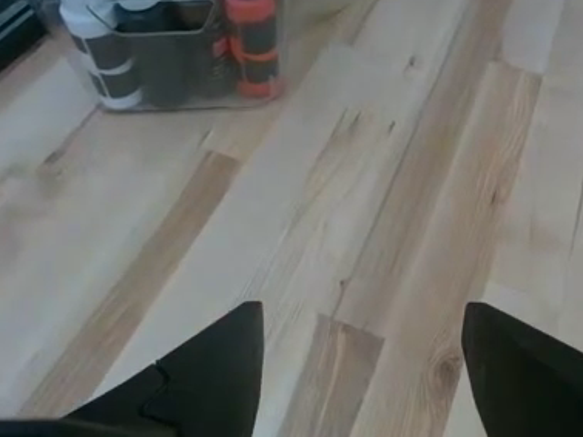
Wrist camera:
Is the tray at (x=167, y=77) on the left or right of the gripper as seen in the photo? Answer: Left
Suppose you drive the end effector forward by 12 centimeters. Would you still come up short of the tray at (x=167, y=77)? Answer: Yes
